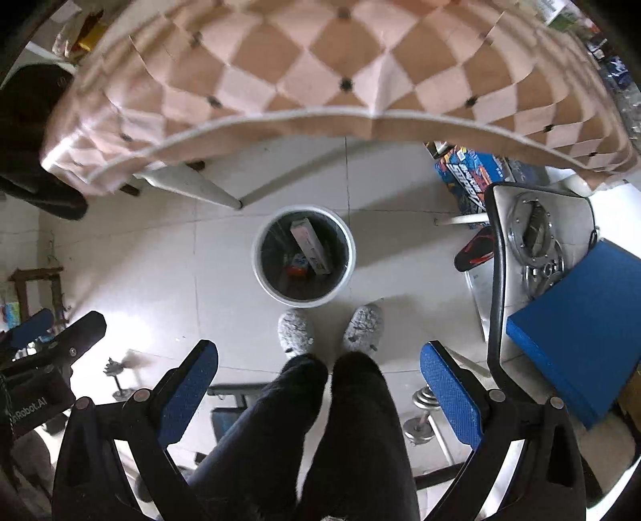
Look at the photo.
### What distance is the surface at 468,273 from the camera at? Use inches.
31.4

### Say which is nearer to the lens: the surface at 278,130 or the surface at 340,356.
surface at 278,130

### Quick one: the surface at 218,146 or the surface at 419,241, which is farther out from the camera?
surface at 419,241

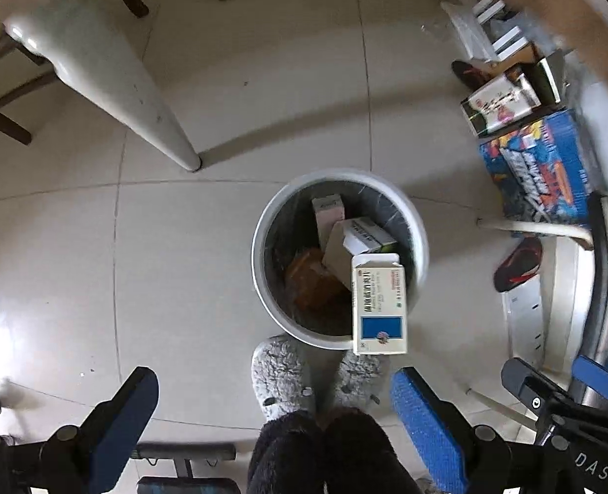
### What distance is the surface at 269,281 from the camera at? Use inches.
15.9

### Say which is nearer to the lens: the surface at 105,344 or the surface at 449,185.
surface at 105,344

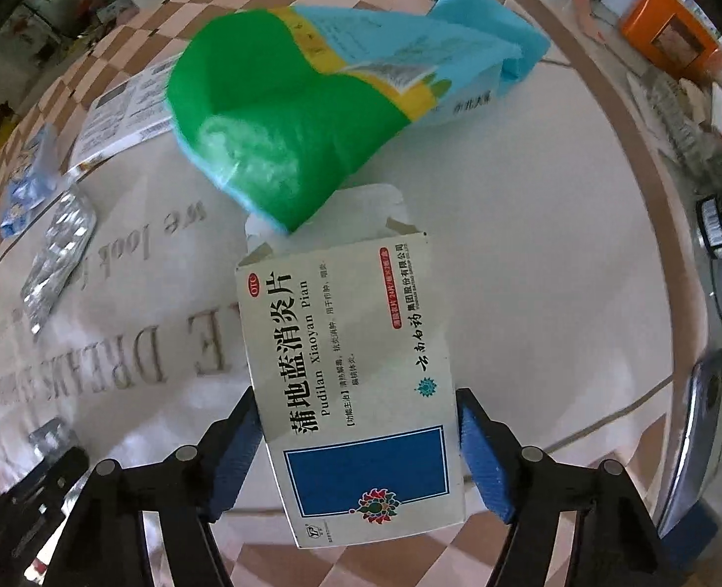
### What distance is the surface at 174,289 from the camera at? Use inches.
4.6

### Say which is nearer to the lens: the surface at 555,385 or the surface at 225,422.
surface at 225,422

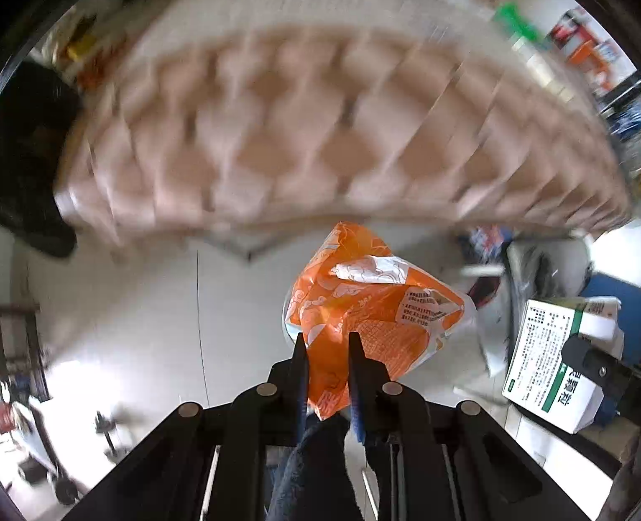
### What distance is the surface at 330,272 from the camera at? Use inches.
5.1

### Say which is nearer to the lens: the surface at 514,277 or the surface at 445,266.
surface at 514,277

